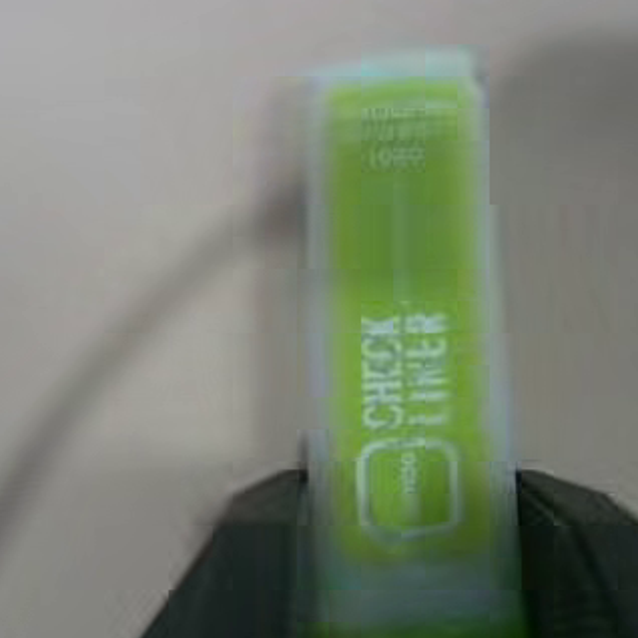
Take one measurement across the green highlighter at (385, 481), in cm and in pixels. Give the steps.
Actual span ≈ 2.5 cm
Endpoints: (309, 481), (512, 481)
Span in the image = 512 - 309 = 203 px
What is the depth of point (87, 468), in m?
0.113
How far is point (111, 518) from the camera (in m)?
0.111
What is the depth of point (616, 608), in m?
0.069
